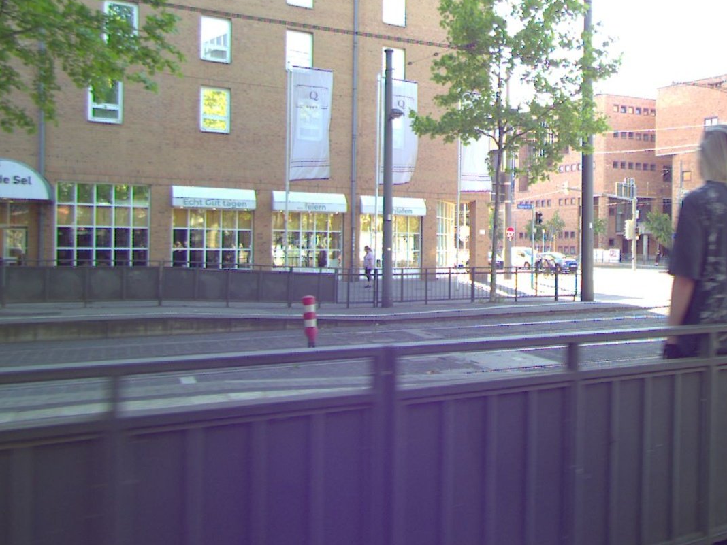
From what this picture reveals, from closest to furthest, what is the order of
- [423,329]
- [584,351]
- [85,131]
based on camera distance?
1. [584,351]
2. [423,329]
3. [85,131]

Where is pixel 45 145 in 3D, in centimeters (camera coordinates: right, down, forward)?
(-1123, -445, 2647)

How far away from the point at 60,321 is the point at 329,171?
18.8 meters

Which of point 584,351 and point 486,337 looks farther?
point 486,337

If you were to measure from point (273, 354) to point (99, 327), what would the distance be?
4.11 meters

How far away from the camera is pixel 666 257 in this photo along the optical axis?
262 centimetres

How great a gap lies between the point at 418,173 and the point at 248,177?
7.82m

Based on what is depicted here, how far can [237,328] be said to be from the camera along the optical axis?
12.8 m

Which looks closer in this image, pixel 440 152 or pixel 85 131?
pixel 85 131

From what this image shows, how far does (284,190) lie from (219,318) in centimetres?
1663

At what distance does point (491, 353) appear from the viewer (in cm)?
952

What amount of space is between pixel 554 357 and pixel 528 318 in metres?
4.59

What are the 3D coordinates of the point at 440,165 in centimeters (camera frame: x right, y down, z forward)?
(369, -492, 3196)

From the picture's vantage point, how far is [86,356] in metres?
9.97

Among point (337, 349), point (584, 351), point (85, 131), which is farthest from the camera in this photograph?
point (85, 131)

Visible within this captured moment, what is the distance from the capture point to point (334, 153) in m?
30.1

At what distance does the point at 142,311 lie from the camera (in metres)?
12.7

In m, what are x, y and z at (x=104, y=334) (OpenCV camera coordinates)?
(-4.25, 0.98, 12.27)

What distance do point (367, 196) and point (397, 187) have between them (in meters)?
1.75

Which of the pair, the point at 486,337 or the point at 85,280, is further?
the point at 85,280

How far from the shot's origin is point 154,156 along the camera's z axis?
27.7 m

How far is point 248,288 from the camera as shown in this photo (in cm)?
1654

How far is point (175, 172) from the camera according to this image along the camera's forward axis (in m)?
27.9
